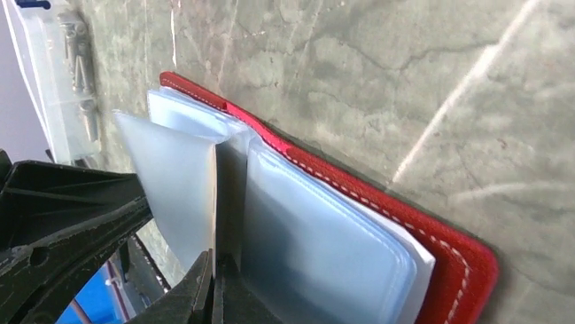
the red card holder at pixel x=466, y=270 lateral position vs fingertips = right: 5.2 cm
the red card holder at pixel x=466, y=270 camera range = 7.5 cm
